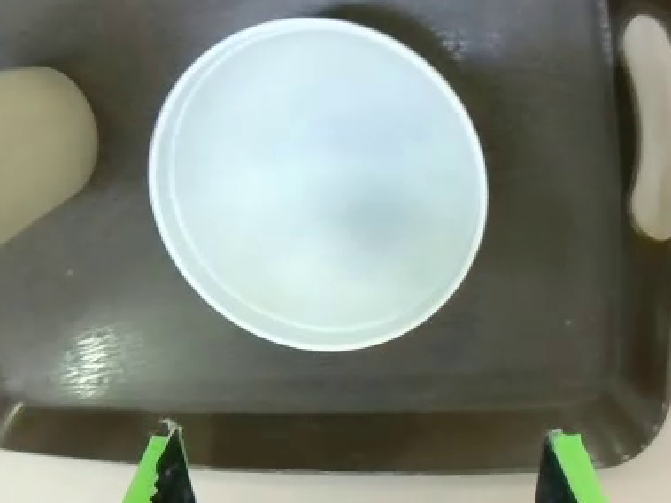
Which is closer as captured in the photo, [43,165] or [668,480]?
[43,165]

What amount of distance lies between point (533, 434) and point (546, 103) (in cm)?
14.8

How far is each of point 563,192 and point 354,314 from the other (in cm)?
9.6

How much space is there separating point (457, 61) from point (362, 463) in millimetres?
183

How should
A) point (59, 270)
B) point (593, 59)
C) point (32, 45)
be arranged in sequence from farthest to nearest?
point (59, 270) > point (32, 45) > point (593, 59)

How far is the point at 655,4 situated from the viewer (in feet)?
0.631

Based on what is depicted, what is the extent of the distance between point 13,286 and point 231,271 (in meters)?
0.157

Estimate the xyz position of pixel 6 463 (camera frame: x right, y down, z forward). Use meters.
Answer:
(-0.237, 0.150, 0.403)

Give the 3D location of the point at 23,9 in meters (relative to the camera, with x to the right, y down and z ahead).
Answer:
(-0.146, -0.114, 0.263)

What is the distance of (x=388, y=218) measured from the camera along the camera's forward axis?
0.845ft

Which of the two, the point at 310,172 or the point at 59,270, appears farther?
the point at 59,270

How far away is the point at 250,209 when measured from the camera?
27.0 cm

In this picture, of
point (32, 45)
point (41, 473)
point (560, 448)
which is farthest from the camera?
point (41, 473)

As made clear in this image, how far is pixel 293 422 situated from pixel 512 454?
109mm

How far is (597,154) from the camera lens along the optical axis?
23.5cm

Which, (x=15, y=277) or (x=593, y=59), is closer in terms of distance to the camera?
(x=593, y=59)

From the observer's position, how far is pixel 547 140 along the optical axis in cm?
23.7

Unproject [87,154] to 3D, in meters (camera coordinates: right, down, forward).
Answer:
(-0.112, -0.044, 0.276)

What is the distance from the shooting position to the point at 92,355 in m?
0.332

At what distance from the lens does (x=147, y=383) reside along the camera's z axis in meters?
0.330

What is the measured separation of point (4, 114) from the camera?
0.220 metres

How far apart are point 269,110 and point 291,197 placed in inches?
1.44

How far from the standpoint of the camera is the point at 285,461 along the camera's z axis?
0.300m
